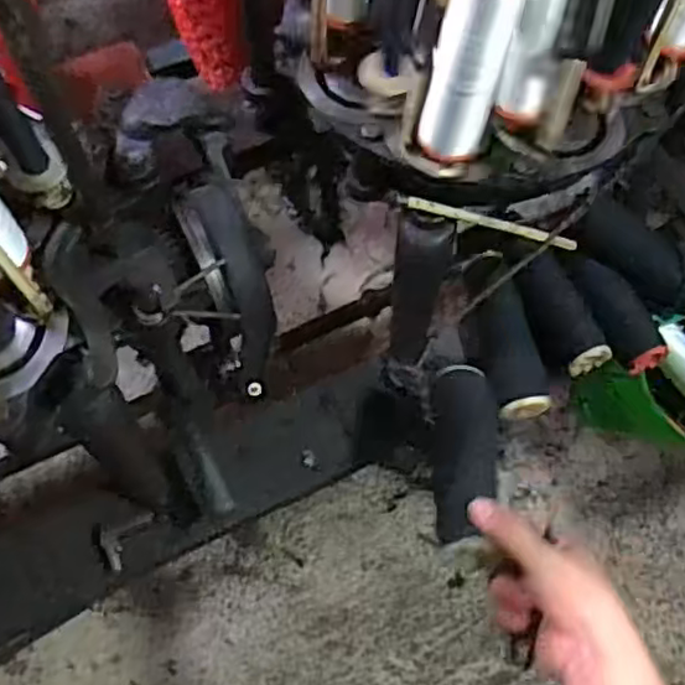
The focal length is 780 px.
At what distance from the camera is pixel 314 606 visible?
1.258 meters

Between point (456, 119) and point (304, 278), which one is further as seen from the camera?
point (304, 278)

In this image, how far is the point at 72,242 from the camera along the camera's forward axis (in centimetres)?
51.6

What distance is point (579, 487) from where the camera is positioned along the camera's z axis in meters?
1.332

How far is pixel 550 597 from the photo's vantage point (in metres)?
0.478

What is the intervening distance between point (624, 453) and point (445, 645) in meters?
0.448

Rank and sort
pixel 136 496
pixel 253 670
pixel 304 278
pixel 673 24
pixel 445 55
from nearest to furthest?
1. pixel 445 55
2. pixel 673 24
3. pixel 136 496
4. pixel 253 670
5. pixel 304 278

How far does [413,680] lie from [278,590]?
253mm

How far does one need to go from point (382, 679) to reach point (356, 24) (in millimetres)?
988

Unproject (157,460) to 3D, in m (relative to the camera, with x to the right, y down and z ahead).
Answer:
(-0.151, 0.096, 0.644)

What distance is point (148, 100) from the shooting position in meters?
0.606

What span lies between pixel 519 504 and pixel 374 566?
27.0cm

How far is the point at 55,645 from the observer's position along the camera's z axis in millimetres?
1230

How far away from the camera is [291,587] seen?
126.8 centimetres

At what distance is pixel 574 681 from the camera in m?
0.459

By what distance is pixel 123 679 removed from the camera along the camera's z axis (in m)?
1.215

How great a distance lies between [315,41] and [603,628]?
444 millimetres

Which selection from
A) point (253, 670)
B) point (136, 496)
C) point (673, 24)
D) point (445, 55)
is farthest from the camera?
point (253, 670)

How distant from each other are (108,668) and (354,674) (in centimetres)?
38.2

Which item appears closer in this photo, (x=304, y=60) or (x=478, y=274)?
(x=304, y=60)

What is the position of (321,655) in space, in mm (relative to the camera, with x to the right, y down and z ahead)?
(-33, 491, 1227)

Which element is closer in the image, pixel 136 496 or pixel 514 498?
pixel 136 496

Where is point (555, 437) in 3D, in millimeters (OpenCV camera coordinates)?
(372, 166, 1359)
